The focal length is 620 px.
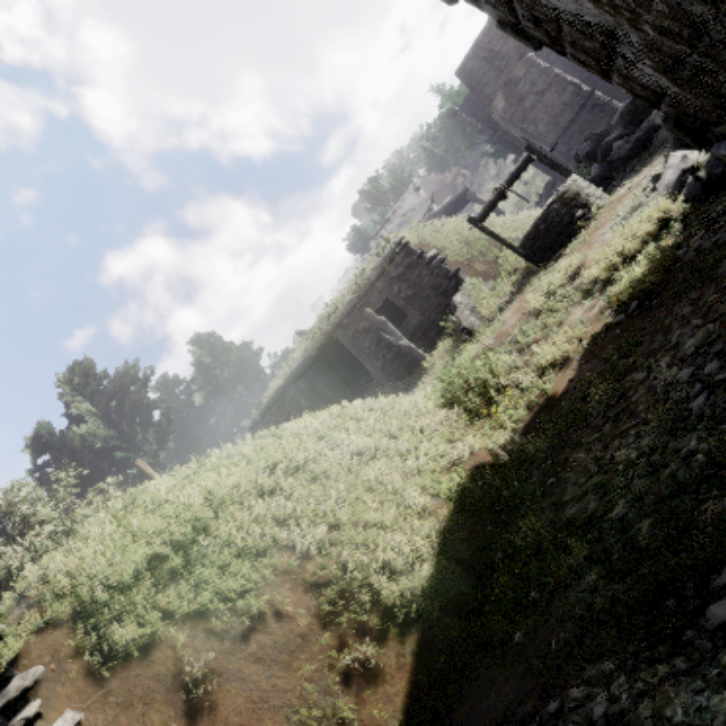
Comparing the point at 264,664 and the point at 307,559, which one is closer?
the point at 264,664

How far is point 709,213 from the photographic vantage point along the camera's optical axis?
863cm

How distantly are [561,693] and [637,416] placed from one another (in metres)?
3.04

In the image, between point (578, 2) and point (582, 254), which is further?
point (582, 254)

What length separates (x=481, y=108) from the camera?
43.1 metres

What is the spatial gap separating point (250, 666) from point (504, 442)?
171 inches

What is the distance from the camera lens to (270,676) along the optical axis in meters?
5.27

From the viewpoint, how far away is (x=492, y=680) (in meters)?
4.92

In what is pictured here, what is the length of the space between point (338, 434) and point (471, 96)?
131 ft

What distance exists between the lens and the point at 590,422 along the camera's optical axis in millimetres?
7043

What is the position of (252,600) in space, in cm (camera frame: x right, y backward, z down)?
(-104, -572, 219)

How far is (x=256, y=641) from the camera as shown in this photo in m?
5.50

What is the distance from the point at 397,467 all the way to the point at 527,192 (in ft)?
165

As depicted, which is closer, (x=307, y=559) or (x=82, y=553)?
(x=82, y=553)

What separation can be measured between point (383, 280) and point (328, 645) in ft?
43.8

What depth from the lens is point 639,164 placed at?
14.2 m

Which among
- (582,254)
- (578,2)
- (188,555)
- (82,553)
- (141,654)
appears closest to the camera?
(578,2)

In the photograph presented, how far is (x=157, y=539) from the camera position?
6.05m

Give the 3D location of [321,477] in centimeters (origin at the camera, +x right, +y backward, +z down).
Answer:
(-55, -766, 139)

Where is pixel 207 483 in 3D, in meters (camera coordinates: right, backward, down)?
(-1.78, -6.91, 1.36)

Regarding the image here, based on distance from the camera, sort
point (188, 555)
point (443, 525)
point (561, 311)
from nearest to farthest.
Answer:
point (188, 555) < point (443, 525) < point (561, 311)

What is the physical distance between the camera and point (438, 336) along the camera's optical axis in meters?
17.8

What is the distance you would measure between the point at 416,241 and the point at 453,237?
1.55 m
